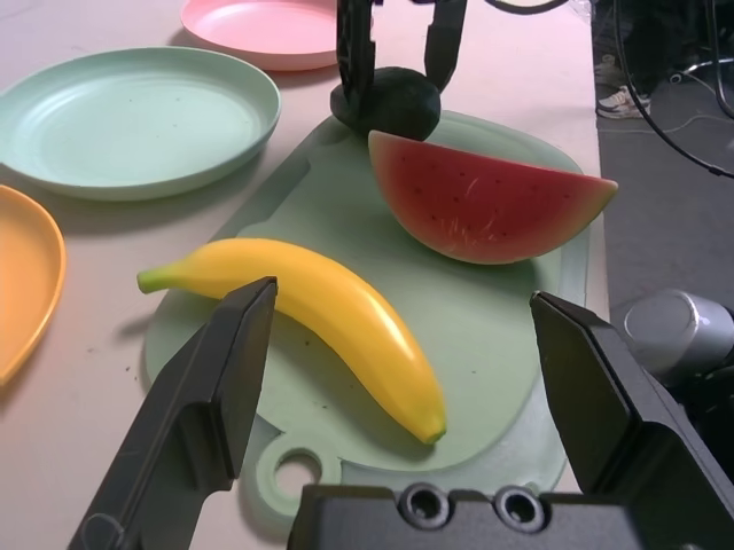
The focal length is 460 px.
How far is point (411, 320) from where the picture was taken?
9.40 inches

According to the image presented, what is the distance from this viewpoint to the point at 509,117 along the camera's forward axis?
0.403m

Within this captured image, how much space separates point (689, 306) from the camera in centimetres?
39.9

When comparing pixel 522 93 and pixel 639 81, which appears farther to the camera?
pixel 639 81

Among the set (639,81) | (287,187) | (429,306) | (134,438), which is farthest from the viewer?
(639,81)

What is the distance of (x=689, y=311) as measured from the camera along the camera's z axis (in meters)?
0.398

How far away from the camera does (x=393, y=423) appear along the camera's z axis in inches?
7.84

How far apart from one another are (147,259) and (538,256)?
0.723 feet

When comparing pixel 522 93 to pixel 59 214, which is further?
pixel 522 93

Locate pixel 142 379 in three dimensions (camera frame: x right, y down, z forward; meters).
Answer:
(-0.103, 0.047, 0.207)

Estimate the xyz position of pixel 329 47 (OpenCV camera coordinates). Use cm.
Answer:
(-3.9, -23.9, 46.9)

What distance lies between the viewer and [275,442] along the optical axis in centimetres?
18.6

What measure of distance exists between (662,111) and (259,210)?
245.1cm

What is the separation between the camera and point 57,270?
0.733ft

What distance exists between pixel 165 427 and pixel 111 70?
41.0 centimetres

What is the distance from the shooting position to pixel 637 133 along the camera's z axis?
1982 mm

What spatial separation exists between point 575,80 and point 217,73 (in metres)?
0.354

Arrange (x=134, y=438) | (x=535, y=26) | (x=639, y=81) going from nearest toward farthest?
1. (x=134, y=438)
2. (x=535, y=26)
3. (x=639, y=81)

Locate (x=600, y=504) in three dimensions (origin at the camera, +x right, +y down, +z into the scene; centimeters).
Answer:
(3.2, 3.1, 6.1)

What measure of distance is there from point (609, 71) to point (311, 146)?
2.314 metres

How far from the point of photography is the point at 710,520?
68 mm

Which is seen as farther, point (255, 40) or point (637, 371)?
point (255, 40)

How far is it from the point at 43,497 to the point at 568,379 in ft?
0.634
